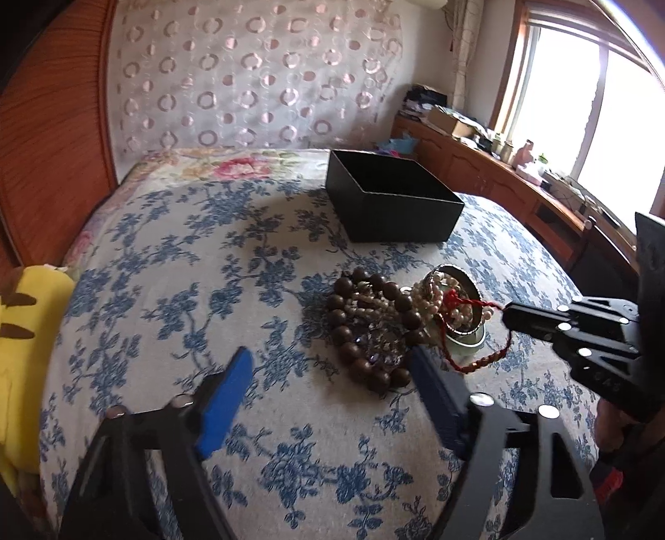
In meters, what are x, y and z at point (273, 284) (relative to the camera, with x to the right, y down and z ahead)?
(-0.047, 0.001, 0.199)

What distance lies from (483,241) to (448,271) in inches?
6.84

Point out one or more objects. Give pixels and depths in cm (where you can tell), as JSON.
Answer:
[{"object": "cluttered wooden cabinet", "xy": [499, 175], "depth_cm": 115.5}, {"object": "brown wooden bead bracelet", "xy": [366, 328]}, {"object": "wooden headboard", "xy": [54, 146]}, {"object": "red cord", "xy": [478, 366]}, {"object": "yellow plush toy", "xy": [29, 332]}, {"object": "open black box", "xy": [395, 200], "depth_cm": 22.4}]

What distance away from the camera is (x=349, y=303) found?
183 millimetres

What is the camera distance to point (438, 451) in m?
0.123

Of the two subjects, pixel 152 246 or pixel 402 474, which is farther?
pixel 152 246

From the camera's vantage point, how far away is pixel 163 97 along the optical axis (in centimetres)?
120.7

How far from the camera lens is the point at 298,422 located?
0.129 metres

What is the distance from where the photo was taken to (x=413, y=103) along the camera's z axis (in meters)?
1.730

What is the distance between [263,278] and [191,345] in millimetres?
80

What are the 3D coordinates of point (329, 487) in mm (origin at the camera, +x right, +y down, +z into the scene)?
(-1, 109, 104)

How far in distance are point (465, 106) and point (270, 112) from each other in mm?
1627

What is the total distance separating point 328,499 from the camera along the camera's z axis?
3.90 inches

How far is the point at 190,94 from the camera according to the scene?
1.289 meters

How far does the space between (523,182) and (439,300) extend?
54.55 inches

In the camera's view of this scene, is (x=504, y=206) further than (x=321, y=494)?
Yes

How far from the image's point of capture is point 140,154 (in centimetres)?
142.9

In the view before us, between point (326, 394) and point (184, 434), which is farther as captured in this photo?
point (326, 394)
